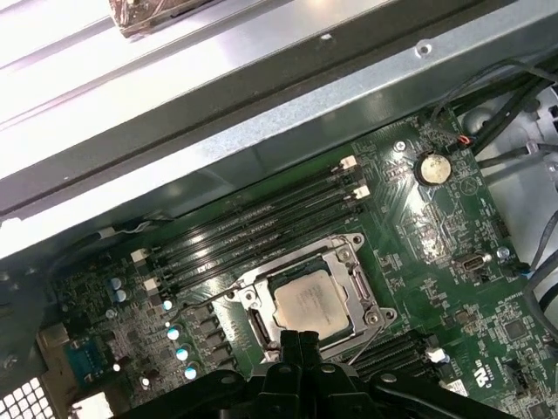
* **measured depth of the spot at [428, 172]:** 22.9 centimetres.
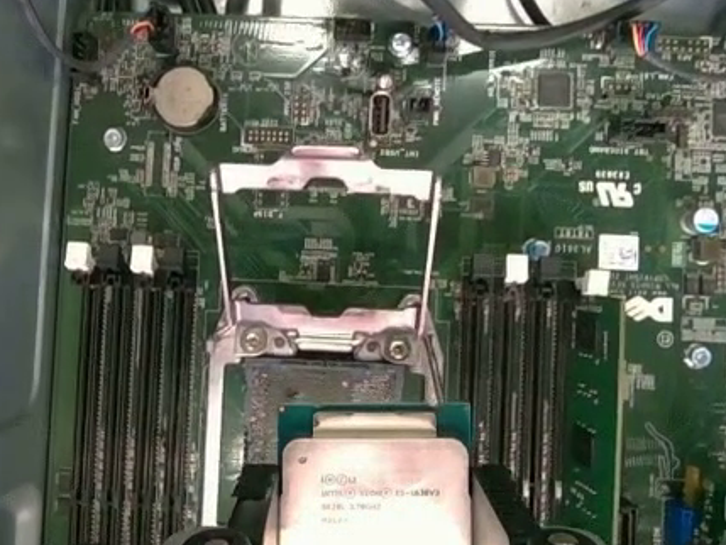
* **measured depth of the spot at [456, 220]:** 22.2 centimetres.
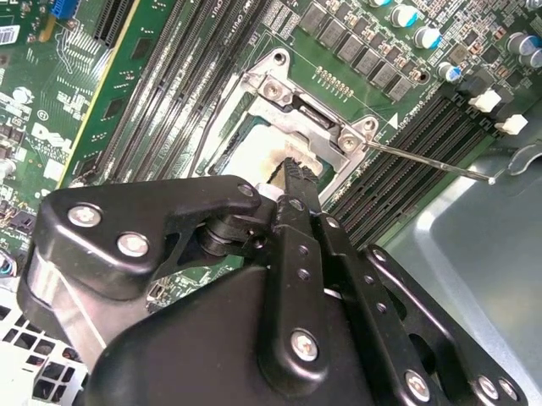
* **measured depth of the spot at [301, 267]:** 8.5 centimetres.
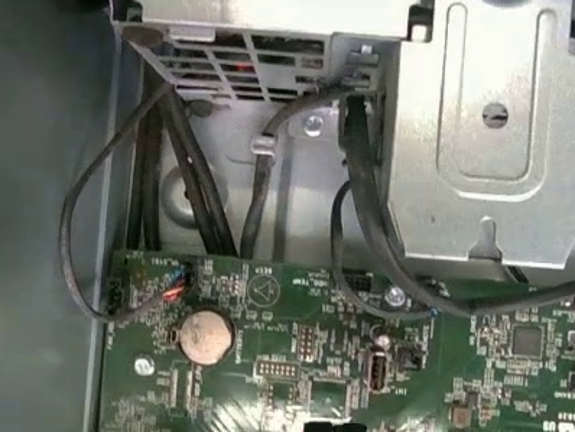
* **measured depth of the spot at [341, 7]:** 14.2 centimetres.
